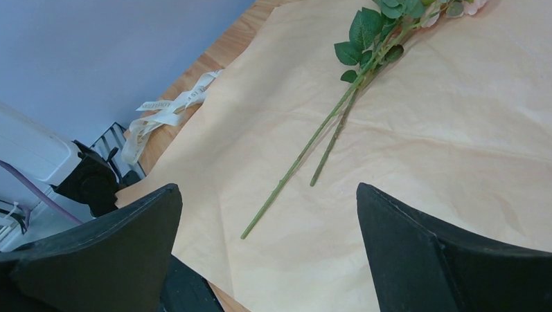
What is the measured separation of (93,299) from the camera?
0.249 feet

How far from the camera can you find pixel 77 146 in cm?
41.0

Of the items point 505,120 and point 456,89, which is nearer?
point 505,120

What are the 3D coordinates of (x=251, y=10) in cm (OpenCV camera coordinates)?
(-5.8, -34.3, 69.6)

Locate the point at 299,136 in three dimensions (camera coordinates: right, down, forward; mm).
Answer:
(34, -28, 434)

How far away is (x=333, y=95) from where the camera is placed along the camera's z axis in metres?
0.443

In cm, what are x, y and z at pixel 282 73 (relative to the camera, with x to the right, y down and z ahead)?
(1.2, -14.3, 51.6)

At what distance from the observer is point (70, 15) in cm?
55.6

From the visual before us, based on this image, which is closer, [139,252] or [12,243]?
[139,252]

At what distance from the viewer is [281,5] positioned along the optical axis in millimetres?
638

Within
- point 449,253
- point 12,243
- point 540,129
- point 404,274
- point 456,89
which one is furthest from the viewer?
point 12,243

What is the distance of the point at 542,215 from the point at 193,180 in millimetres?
430

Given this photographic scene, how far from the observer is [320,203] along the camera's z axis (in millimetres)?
367

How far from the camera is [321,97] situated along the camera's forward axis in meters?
0.450

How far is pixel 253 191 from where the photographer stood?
1.381 feet

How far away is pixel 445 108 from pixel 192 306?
0.394 meters

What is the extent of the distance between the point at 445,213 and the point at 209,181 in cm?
32.3

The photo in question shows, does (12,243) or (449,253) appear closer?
(449,253)

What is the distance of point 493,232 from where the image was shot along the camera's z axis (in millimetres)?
274

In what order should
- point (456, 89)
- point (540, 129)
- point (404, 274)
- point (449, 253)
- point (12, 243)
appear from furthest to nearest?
1. point (12, 243)
2. point (456, 89)
3. point (540, 129)
4. point (404, 274)
5. point (449, 253)

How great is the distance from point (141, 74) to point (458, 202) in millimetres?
673

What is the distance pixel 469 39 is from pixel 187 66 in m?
0.591

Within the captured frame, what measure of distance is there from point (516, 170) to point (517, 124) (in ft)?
0.177
